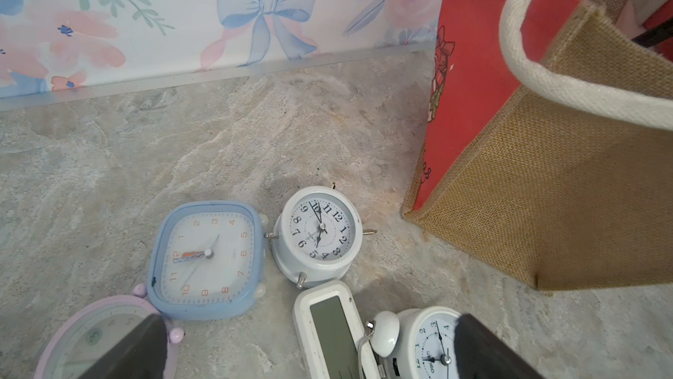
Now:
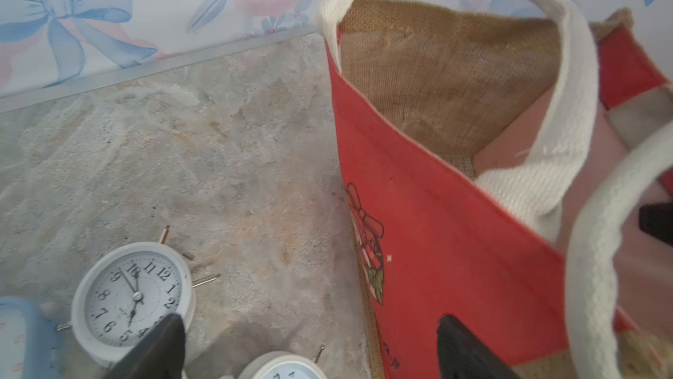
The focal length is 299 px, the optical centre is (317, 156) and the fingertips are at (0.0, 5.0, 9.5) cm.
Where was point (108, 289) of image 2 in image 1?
[299, 216]
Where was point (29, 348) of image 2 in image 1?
[256, 243]
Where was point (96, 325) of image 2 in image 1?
[294, 240]
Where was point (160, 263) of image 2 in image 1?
[334, 207]
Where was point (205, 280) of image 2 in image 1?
[366, 232]
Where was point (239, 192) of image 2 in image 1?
[383, 171]
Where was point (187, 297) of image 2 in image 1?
[359, 238]
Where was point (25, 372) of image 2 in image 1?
[253, 259]
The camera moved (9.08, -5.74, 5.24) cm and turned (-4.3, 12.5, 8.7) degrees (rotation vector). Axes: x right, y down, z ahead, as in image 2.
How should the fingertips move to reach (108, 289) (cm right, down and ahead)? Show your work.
Match in image 1: (299, 216)
Lens distortion: small
With the camera's turn undone = (299, 216) rotated by (4.3, -12.5, -8.7) degrees = (240, 202)
Shift in x = 240 - 108 = 132 px
Pixels from centre = 240 - 317 = -77 px
Depth = (focal length · move right - pixels from centre · move ahead) / shift = (299 · 9.08 - (-77) · 5.24) / 132 = (2714.92 - (-403.48)) / 132 = 3118.4 / 132 = 23.6 cm
Right of the camera ≈ -16.5 cm
Down from the camera ≈ 9.8 cm
From the fingertips = (right, down, depth) - fingertips = (-16.5, 9.8, 23.6) - (0.0, 5.0, 9.5) = (-16.5, 4.8, 14.1) cm
If I closed now, would that point be between the fingertips? no
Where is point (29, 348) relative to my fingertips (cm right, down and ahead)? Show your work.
Match in image 1: (256, 243)
Lens distortion: small
With the camera's turn undone = (256, 243) rotated by (4.3, -12.5, -8.7) degrees = (199, 238)
Shift in x = 199 - 29 = 170 px
Pixels from centre = 199 - 317 = -118 px
Depth = (focal length · move right - pixels from centre · move ahead) / shift = (299 · 9.08 - (-118) · 5.24) / 170 = (2714.92 - (-618.32)) / 170 = 3333.24 / 170 = 19.6 cm
Right of the camera ≈ -18.9 cm
Down from the camera ≈ 11.8 cm
From the fingertips = (right, down, depth) - fingertips = (-18.9, 11.8, 19.6) - (0.0, 5.0, 9.5) = (-18.9, 6.8, 10.1) cm
If I closed now, would that point be between the fingertips? no
